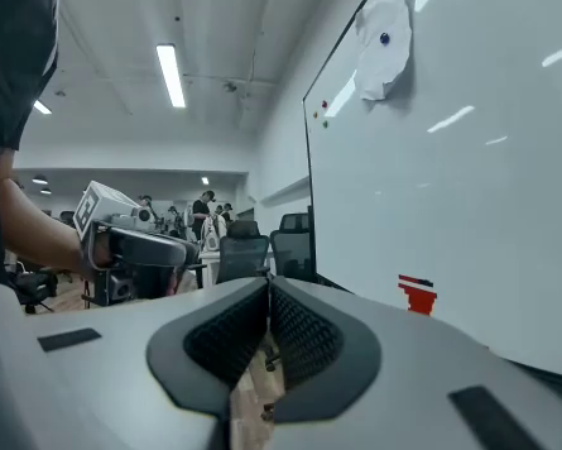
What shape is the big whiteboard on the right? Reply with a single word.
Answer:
Rectangular
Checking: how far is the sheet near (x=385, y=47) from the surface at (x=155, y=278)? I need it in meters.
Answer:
0.68 m
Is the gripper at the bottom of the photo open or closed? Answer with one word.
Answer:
Closed
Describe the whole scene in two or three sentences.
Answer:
This is an indoor room with white walls and bright ceiling lights, seen past a gripper with dark, textured fingers. A large whiteboard fills the right side, with a torn piece of paper pinned near the top and a red item lower down. On the left, someone's arm is next to a handheld device with a black-and-white marker, and there are office chairs and several people in the background.
